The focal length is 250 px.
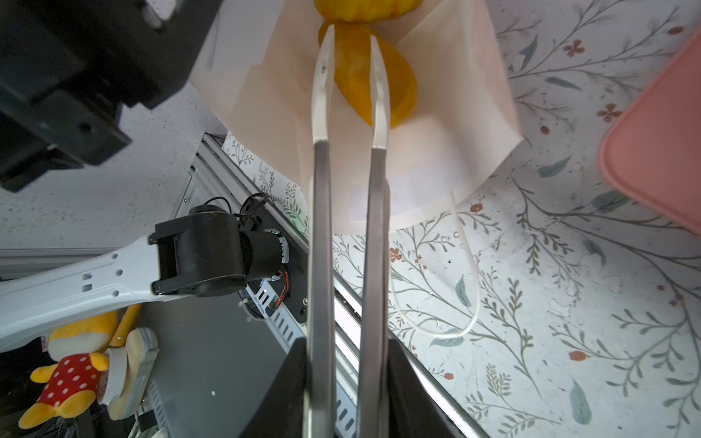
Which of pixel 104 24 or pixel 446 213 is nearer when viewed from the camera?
pixel 104 24

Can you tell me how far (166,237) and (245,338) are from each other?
8.68 inches

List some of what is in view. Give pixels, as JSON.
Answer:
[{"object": "yellow fake bread", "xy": [402, 87]}]

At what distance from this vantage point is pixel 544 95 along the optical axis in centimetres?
22.3

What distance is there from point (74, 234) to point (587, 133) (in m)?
0.755

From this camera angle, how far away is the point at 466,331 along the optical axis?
9.11 inches

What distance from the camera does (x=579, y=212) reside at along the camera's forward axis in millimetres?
203

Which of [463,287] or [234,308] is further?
[234,308]

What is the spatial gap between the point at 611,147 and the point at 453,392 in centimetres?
24.0

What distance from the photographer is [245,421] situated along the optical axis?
371mm

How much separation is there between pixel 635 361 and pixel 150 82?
332mm

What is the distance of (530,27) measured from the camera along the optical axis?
0.765 feet

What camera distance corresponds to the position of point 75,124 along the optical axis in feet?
0.220

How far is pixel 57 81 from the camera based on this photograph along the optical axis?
6.3 centimetres

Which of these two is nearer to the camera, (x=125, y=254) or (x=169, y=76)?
(x=169, y=76)

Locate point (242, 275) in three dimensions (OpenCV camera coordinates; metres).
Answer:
(-0.112, 0.062, 0.260)

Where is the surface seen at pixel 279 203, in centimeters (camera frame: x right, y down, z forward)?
(-10.7, -1.4, 38.1)

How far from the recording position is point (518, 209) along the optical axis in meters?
0.224
